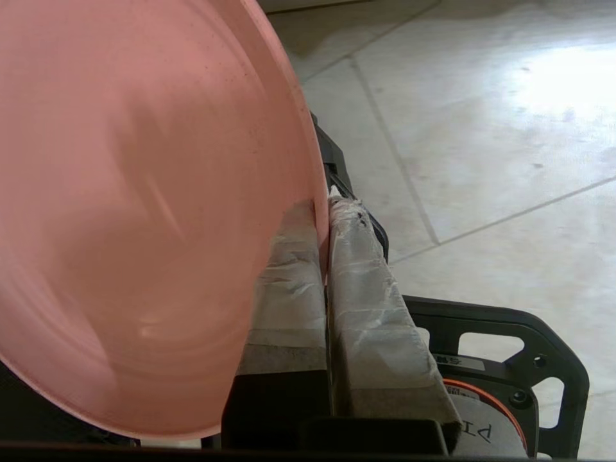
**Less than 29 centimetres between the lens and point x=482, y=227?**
No

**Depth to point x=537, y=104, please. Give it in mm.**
590 millimetres

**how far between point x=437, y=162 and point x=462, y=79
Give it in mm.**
122 millimetres

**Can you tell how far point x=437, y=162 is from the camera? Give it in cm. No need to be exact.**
64 centimetres

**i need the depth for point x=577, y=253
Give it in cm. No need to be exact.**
63 centimetres

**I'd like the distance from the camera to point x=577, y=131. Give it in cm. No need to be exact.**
59 centimetres

